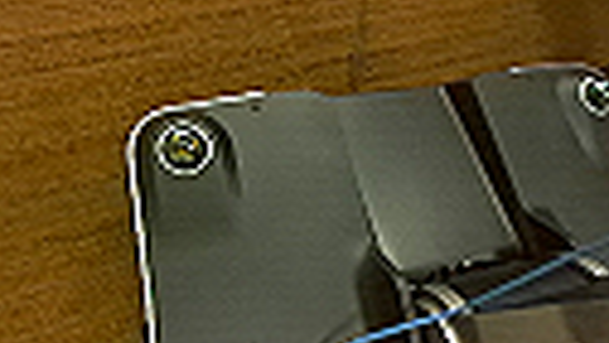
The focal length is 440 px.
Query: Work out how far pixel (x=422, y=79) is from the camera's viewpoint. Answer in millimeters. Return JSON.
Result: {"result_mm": 607}
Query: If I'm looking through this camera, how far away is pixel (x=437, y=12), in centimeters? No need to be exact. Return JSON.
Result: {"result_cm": 75}
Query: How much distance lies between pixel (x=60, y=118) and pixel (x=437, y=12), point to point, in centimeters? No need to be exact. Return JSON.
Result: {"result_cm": 60}
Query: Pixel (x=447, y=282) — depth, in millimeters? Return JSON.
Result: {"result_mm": 400}
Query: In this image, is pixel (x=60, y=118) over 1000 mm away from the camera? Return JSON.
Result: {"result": false}
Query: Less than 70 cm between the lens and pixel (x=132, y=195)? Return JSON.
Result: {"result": true}
